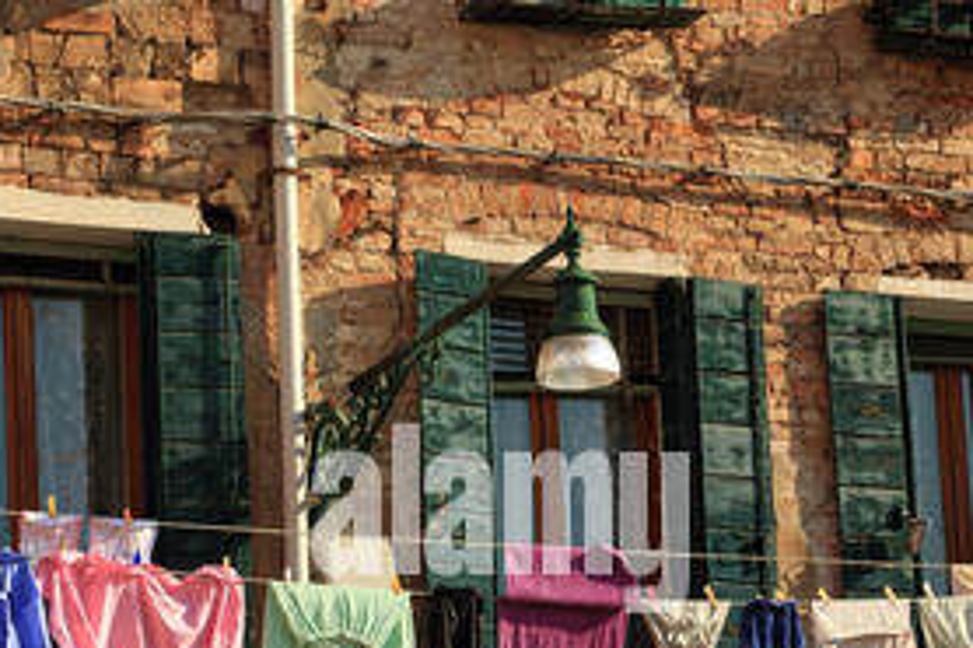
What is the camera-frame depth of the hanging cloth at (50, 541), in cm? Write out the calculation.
Opposite edges: (17, 540), (83, 540)
True size parallel to the image plane ≈ 25.3 cm
Size in pixels = 83 - 17 = 66 px
Focal length ≈ 3120 px
Distance from the camera = focal length * true size / size in pixels = 3120 * 25.3 / 66 = 1196.0 cm
